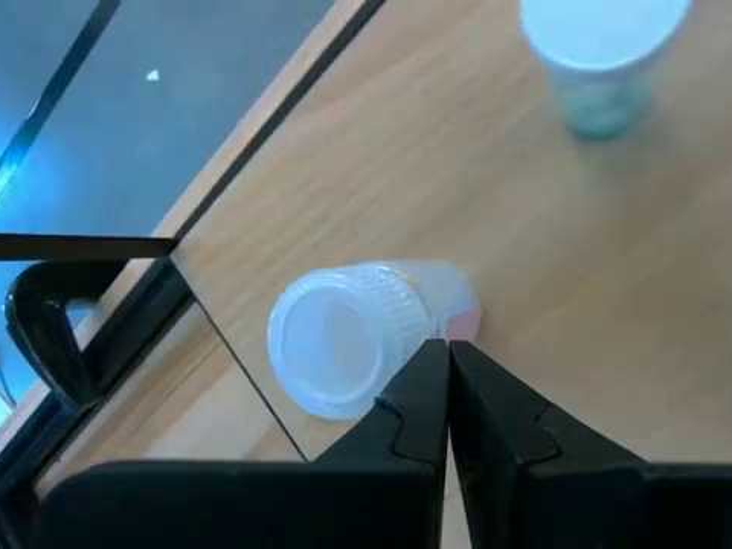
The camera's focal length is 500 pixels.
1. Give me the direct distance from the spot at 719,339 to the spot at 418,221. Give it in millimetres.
87
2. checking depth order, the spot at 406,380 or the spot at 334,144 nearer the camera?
spot at 406,380
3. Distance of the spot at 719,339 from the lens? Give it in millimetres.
117
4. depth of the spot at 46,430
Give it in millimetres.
291
